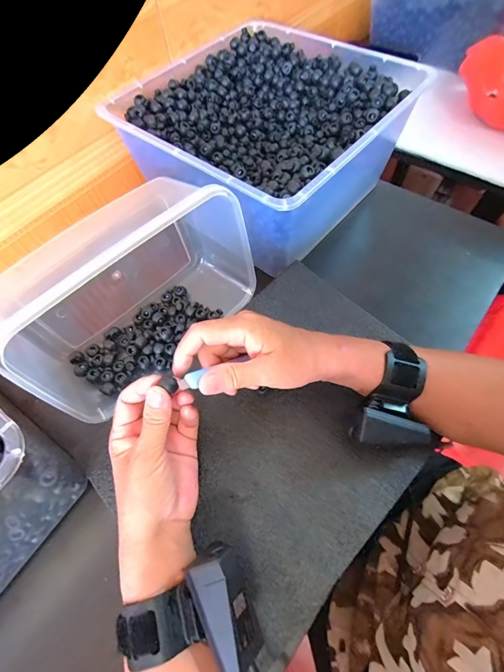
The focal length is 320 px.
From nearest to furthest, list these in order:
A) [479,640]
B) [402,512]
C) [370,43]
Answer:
[479,640] → [402,512] → [370,43]

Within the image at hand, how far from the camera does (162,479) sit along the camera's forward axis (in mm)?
242

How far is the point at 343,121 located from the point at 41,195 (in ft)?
1.28

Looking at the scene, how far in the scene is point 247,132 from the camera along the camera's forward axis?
0.44 meters

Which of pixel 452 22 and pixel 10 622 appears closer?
pixel 10 622

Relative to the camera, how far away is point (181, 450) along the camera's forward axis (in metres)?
0.29

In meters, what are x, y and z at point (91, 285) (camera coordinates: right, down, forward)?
(-0.170, -0.054, 0.340)

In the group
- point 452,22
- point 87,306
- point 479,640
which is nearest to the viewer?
point 479,640

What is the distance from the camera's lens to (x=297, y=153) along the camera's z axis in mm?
400

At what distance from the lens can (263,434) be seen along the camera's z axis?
323 millimetres

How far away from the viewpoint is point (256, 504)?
29.5 centimetres

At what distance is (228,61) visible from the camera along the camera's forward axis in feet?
1.49

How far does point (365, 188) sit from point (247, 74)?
23.4 cm

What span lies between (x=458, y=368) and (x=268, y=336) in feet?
0.56

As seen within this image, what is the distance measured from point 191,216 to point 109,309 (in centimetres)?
14.3

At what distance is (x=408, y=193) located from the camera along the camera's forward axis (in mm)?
487

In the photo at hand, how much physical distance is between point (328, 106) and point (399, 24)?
0.39 m

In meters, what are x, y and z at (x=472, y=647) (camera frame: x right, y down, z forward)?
(0.149, 0.211, 0.218)

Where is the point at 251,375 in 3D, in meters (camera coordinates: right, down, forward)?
(-0.001, 0.031, 0.256)

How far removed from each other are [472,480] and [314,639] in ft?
0.99

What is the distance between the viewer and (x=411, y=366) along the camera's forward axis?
0.906 ft

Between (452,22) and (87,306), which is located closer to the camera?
(87,306)

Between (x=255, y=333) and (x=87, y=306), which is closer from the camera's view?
(x=255, y=333)
